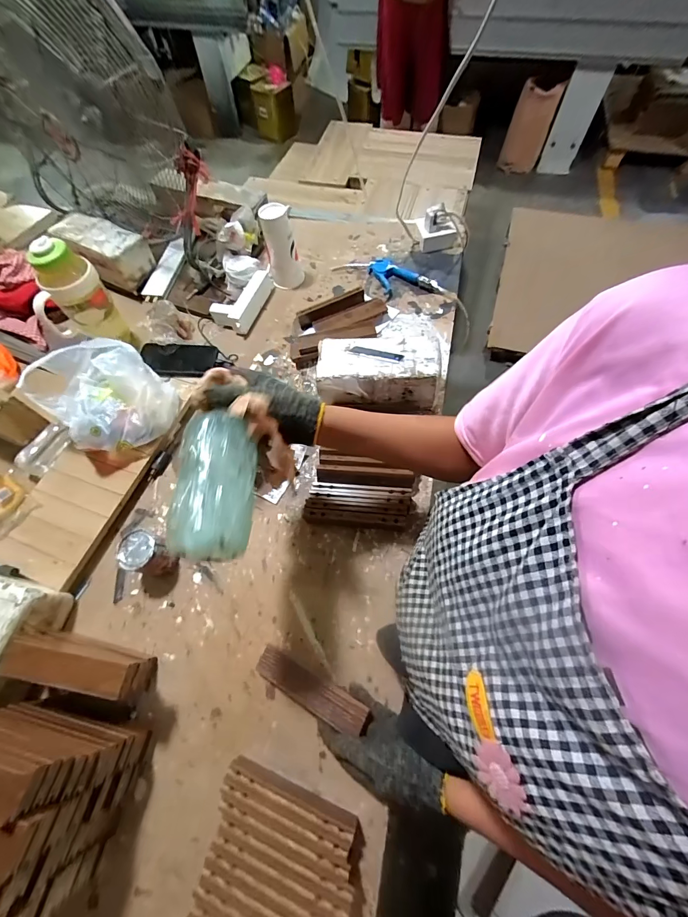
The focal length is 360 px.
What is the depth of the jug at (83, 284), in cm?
75.2
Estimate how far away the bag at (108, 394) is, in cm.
66.9
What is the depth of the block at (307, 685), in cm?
50.2
